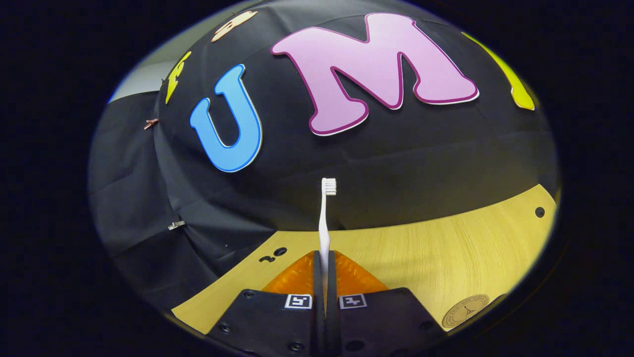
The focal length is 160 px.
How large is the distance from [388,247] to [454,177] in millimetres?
244

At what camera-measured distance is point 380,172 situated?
0.32 meters

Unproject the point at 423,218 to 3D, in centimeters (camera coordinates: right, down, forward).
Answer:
(27.7, 10.5, 34.5)

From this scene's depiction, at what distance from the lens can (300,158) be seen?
360 mm

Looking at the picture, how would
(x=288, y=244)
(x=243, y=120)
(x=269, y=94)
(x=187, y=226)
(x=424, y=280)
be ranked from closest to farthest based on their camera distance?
(x=424, y=280) < (x=269, y=94) < (x=243, y=120) < (x=288, y=244) < (x=187, y=226)

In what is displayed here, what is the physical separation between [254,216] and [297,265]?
0.52m

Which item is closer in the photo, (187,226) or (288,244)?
(288,244)

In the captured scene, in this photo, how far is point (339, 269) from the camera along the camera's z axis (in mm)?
102

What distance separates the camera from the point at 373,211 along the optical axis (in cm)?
39.2

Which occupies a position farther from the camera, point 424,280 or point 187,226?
point 187,226

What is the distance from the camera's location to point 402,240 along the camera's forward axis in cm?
33.9

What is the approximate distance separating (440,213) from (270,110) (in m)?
0.50

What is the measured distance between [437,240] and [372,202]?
0.670ft

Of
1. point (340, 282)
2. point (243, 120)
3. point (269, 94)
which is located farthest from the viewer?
point (243, 120)

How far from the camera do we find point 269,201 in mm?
489

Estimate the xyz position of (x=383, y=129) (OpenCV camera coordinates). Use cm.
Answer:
(12.2, -11.3, 26.4)

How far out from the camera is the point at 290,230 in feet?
1.92

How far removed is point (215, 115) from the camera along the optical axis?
1.155 feet

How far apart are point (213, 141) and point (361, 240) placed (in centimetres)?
55.6

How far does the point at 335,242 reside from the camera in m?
0.45

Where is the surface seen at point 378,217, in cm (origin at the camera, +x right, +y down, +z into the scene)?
(16.1, 10.4, 39.7)

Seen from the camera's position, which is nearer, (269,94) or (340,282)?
(340,282)

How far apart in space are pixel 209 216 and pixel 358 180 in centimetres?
68.8
